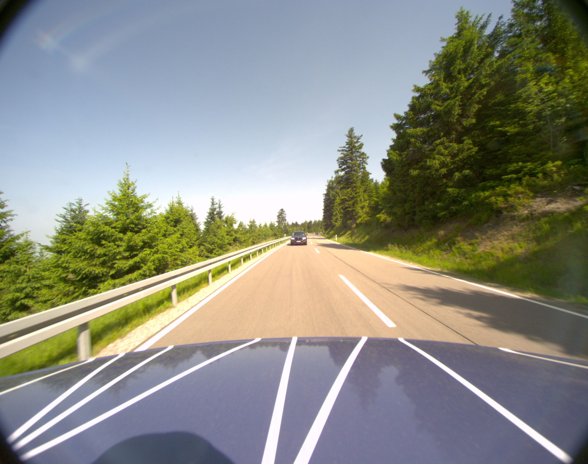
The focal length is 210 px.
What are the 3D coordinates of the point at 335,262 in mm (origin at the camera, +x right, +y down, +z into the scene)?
(2121, 1500, 10849)

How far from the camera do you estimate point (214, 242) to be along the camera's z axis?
95.8 feet

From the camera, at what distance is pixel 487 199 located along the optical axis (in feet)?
35.2

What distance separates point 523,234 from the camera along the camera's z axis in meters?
8.29

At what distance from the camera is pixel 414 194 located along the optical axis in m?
16.3

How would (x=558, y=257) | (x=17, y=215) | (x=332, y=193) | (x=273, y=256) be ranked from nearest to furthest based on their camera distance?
(x=558, y=257), (x=273, y=256), (x=17, y=215), (x=332, y=193)

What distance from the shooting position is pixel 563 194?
8416 mm

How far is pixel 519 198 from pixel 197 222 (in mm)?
35350

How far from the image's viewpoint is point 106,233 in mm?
9419

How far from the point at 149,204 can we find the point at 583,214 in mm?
17990

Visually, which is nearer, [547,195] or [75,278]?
[547,195]

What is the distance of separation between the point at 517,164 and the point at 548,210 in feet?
14.5

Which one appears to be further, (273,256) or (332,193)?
(332,193)

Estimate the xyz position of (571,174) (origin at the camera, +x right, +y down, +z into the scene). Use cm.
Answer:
(1192, -257, 889)

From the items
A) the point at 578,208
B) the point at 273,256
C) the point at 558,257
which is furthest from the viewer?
the point at 273,256

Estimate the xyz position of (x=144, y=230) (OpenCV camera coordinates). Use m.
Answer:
(-8.37, -0.23, 11.47)

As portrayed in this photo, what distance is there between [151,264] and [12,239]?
1844 centimetres

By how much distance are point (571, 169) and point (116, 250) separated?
68.0 ft

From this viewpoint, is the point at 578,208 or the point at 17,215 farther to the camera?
the point at 17,215

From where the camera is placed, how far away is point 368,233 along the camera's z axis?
26727 millimetres

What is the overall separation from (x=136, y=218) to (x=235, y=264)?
18.1 feet

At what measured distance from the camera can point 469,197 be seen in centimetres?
1217

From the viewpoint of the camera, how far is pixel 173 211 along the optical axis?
23.4 meters
